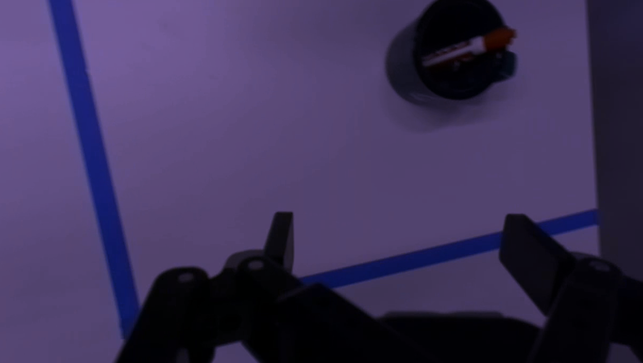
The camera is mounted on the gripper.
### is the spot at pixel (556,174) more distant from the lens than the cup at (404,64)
Yes.

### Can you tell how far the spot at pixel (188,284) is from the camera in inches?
That's 4 inches.

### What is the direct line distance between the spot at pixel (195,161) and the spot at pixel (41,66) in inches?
approx 7 inches

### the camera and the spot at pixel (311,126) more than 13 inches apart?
Yes.

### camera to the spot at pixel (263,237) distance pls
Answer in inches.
18 inches, roughly.

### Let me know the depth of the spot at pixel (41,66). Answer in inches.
About 16 inches.

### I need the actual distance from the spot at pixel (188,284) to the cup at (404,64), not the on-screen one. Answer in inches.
Looks like 14 inches.

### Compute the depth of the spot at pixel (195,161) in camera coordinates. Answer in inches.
It's 17 inches away.

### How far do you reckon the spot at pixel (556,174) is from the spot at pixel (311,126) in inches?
It's about 13 inches.

